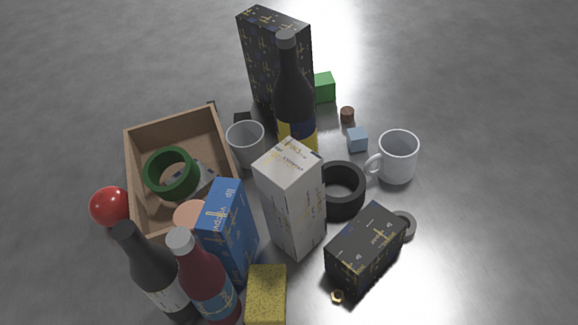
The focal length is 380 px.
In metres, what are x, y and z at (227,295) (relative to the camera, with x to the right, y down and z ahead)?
(-0.087, 0.188, 0.541)

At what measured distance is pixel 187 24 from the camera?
1.26 m

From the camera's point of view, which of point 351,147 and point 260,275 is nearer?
point 260,275

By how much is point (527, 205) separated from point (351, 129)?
35.2 centimetres

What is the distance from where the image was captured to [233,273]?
0.61 m

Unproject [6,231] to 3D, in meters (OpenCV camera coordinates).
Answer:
(-0.567, 0.138, 0.768)

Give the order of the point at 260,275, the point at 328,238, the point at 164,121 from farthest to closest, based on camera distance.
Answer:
1. the point at 164,121
2. the point at 328,238
3. the point at 260,275

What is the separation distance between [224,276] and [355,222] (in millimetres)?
222

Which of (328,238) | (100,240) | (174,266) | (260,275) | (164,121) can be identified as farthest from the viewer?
(164,121)

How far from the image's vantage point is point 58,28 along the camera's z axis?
4.377ft

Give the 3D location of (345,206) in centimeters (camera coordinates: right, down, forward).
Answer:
(10.1, 7.8, 68.1)

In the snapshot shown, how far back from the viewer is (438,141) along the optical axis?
808mm

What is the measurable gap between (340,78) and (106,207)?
2.046 ft

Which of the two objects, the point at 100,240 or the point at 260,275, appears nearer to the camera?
the point at 260,275

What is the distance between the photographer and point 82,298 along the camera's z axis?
655 mm

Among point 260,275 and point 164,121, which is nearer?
point 260,275

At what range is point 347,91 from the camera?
94.6cm

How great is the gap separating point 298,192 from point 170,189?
283mm

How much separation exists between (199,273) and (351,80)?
2.172 ft

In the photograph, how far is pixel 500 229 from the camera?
2.167ft

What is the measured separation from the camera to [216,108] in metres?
0.94

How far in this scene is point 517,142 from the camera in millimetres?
785

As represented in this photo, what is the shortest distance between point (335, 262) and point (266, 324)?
14.0 cm
